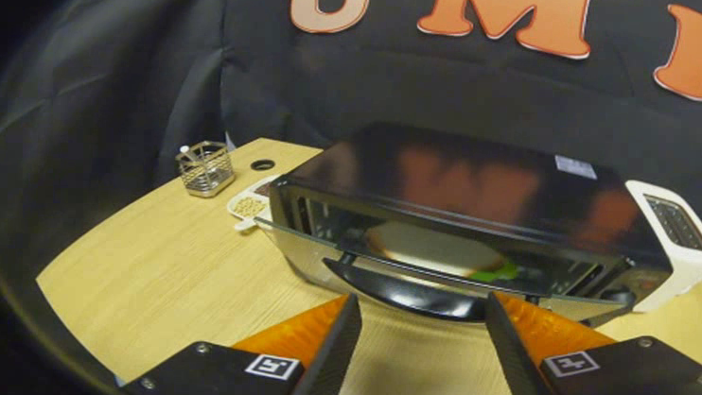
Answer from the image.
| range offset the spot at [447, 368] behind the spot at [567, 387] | 8.9 inches |
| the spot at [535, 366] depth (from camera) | 2.7 inches |
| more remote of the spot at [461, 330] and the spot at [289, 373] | the spot at [461, 330] |
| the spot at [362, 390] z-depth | 10.2 inches |
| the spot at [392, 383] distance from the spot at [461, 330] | 4.4 inches |
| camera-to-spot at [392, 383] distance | 10.5 inches |
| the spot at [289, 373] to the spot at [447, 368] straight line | 11.0 inches |
